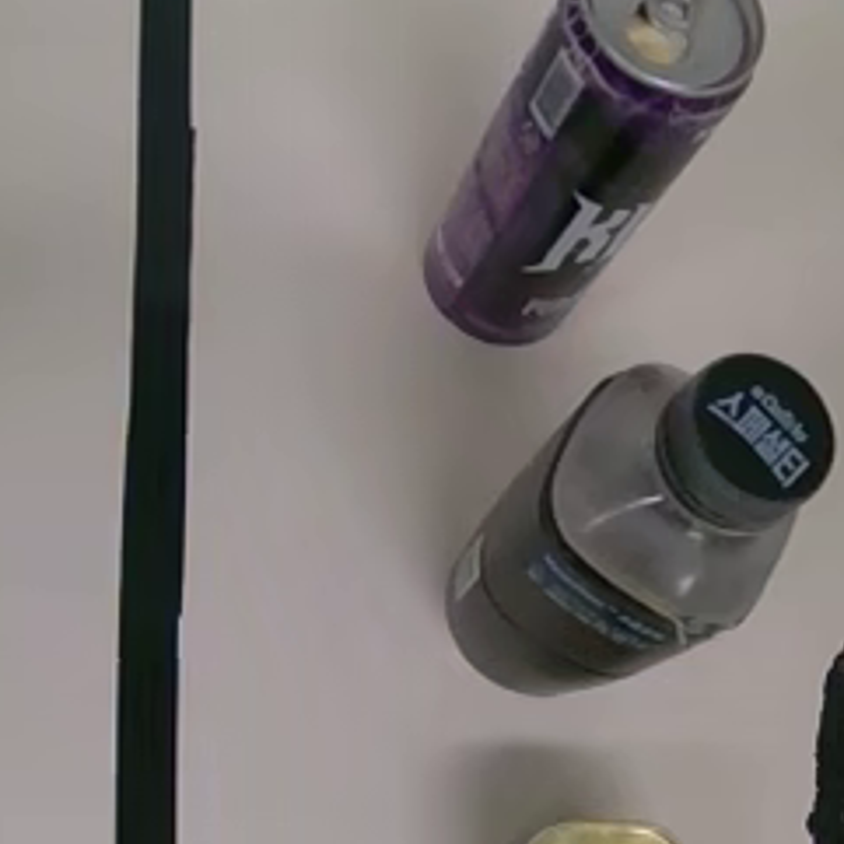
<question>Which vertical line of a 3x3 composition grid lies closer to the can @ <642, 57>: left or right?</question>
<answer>right</answer>
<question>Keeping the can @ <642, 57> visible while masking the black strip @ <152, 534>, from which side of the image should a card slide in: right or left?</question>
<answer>left</answer>
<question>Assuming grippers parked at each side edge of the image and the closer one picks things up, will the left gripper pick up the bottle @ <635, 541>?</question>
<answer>no</answer>
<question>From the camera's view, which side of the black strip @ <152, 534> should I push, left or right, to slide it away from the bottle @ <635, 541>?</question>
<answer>right</answer>
